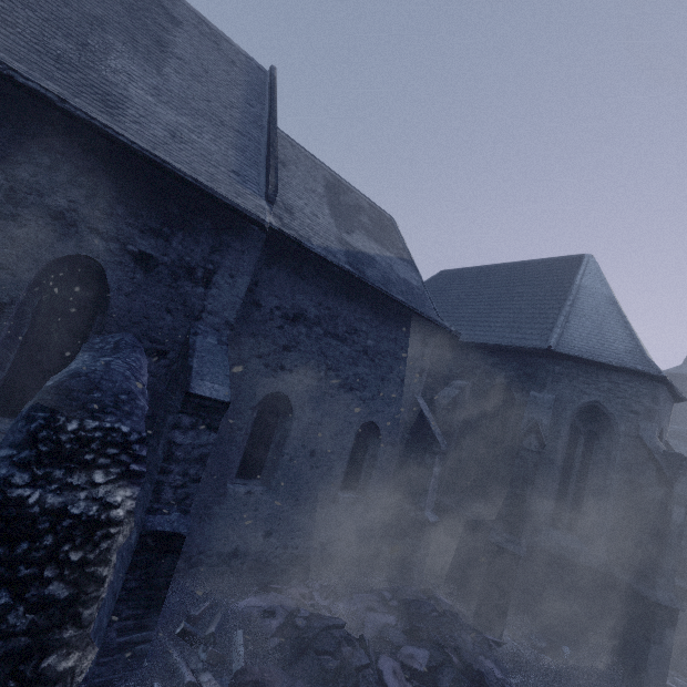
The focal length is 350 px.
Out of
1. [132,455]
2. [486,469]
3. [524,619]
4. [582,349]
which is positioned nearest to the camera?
[132,455]

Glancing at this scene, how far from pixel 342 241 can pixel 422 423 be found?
541cm

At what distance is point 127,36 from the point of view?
6.87 metres

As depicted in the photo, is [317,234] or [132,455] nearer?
[132,455]

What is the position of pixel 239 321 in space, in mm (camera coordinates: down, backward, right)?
(-440, -7121, -2076)

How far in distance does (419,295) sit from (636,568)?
8.57m

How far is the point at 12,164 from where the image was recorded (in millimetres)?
4798

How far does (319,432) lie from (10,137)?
284 inches

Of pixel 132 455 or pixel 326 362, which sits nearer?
pixel 132 455

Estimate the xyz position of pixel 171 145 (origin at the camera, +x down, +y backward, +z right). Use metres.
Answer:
(-3.32, -5.96, -2.89)

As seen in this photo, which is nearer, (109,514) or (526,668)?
(109,514)

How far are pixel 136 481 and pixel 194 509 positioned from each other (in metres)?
4.80

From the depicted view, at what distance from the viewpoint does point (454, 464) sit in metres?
11.4

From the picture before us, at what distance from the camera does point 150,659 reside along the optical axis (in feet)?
16.8

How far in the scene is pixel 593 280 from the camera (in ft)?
40.1

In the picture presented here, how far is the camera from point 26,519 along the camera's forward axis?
2.19 meters

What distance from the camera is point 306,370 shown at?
8.10 metres

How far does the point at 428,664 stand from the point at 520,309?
407 inches

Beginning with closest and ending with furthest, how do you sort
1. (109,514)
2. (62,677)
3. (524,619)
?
(62,677), (109,514), (524,619)

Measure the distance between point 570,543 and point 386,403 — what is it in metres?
6.02

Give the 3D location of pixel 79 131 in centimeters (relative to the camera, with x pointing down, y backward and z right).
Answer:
(-310, -519, -385)

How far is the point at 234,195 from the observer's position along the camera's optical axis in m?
6.32

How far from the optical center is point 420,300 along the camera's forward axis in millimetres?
10487
